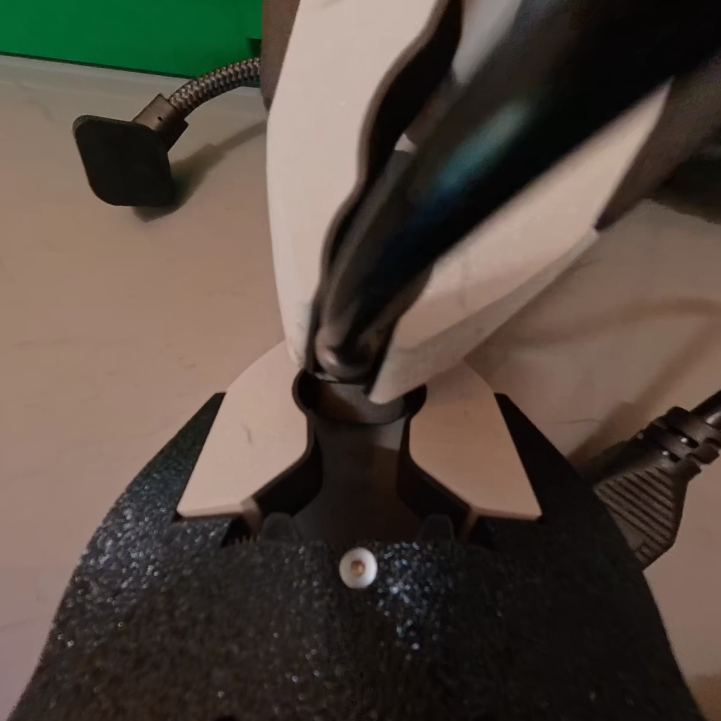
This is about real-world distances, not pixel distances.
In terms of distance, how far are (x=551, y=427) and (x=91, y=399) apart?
0.213 metres

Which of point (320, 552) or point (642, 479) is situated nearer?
point (320, 552)

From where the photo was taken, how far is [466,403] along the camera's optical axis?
3.44 inches

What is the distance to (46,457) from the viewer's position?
136 millimetres

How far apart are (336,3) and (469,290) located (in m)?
0.057

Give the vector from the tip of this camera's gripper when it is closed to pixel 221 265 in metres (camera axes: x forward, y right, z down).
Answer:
(0.013, -0.071, -0.039)

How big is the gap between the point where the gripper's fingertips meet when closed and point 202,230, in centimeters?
10.3

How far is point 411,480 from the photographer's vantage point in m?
0.072

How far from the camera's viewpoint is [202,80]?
14.2cm

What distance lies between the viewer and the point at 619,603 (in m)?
0.049

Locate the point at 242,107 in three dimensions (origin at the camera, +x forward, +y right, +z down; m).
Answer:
(0.177, -0.069, -0.149)

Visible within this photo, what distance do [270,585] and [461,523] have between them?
0.129 ft

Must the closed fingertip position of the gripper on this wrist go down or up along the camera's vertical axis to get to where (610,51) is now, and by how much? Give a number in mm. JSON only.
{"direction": "up", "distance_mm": 31}

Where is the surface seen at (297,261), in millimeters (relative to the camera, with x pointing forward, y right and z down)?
(65, -14, -21)

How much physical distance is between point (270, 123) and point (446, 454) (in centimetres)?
8.2

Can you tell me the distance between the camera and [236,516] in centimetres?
6.1

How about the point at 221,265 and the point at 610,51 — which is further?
the point at 221,265

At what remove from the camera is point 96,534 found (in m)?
0.057

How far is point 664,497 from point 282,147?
0.487ft

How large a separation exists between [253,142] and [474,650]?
0.732ft

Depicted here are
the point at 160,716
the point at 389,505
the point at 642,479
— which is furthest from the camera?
the point at 389,505

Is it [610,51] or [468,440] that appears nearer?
[610,51]

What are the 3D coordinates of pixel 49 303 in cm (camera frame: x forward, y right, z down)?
(15.2, -15.7, -2.9)

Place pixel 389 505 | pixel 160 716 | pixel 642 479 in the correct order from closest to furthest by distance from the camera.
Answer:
pixel 160 716
pixel 642 479
pixel 389 505

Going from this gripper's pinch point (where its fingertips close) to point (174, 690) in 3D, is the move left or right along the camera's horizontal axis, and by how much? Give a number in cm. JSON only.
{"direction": "left", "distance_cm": 2.3}

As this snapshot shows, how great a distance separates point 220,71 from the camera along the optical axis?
14.2 centimetres

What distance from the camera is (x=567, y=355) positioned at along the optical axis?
14.5 cm
